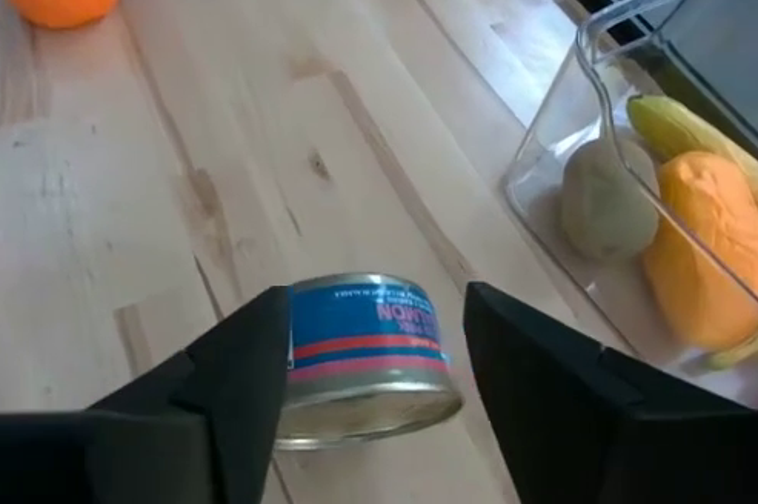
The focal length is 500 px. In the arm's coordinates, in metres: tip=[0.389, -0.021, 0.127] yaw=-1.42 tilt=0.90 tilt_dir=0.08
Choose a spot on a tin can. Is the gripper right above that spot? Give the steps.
Tin can: at (366, 361)
Where the gripper would land: (358, 375)
Error right in the image: about 0.003 m
Error up in the image: about 0.004 m
Image right, in the arm's axes = (cos(yaw), sin(yaw)) = (cos(-1.42), sin(-1.42)) = (0.150, -0.989)
Image up, in the arm's axes = (-sin(yaw), cos(yaw)) = (0.989, 0.150)
Move = error right * image right + error up * image up = 0.003 * (0.150, -0.989) + 0.004 * (0.989, 0.150) = (0.004, -0.002) m
Goal = tip + move = (0.389, -0.021) + (0.004, -0.002) = (0.393, -0.023) m
Length of the move = sqrt(0.004^2 + (-0.002)^2) = 0.004 m
Lined up (within 0.02 m)? 0.004 < 0.02, so yes
